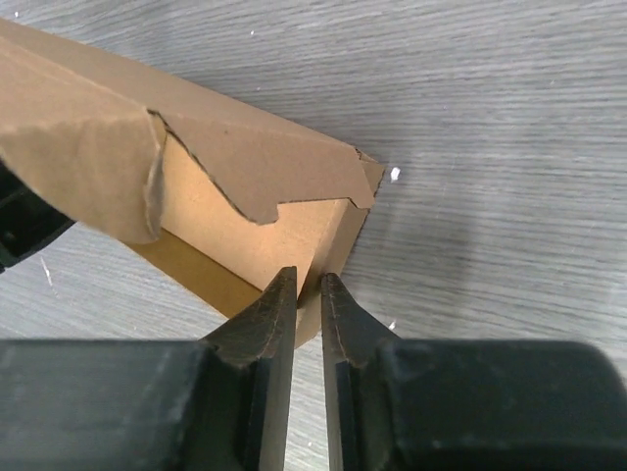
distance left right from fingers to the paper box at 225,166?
left 0.6 inches
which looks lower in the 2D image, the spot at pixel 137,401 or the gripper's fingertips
the spot at pixel 137,401
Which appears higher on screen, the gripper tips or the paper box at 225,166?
the paper box at 225,166
